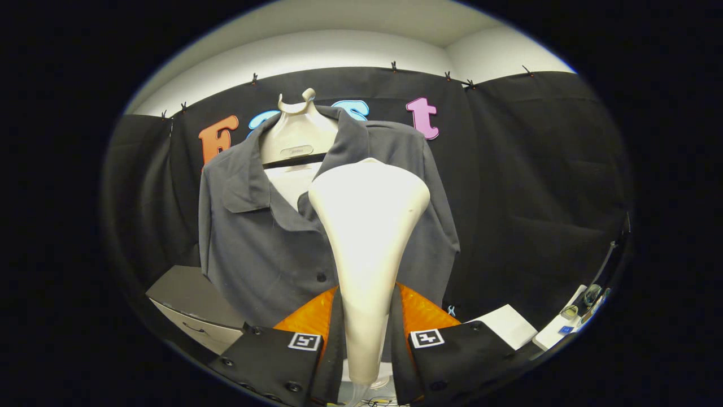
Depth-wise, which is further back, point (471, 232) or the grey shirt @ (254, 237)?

point (471, 232)

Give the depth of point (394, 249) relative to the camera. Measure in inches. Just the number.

5.0

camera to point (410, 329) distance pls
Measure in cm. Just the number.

7.4

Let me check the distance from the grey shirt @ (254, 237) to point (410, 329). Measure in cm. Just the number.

27.7

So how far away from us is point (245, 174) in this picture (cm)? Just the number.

23.6

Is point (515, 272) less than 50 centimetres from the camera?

nope

